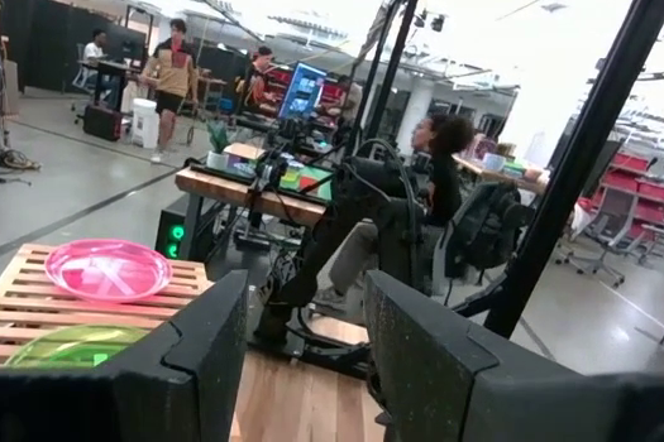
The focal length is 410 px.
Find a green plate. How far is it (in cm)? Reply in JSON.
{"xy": [79, 346], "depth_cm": 40.7}
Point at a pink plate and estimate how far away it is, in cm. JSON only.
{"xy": [110, 270], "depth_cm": 54.4}
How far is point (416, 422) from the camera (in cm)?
7.6
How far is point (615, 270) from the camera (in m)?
5.190
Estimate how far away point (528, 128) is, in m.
4.477
